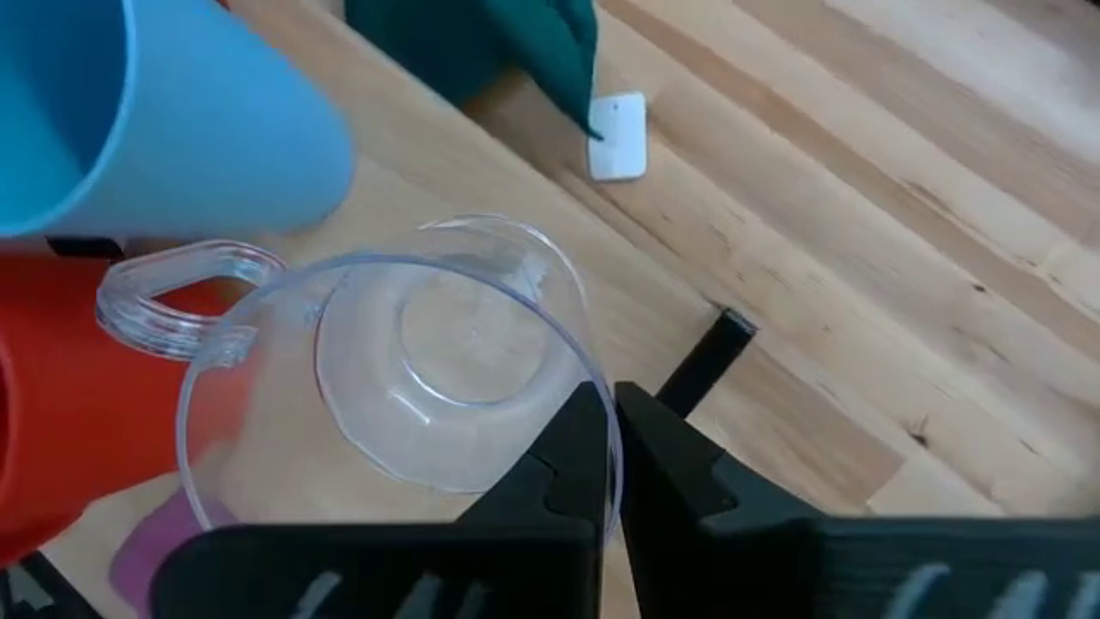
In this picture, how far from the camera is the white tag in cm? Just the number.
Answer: 33.6
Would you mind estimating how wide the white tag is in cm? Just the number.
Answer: 3.4
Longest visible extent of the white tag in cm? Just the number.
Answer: 5.3
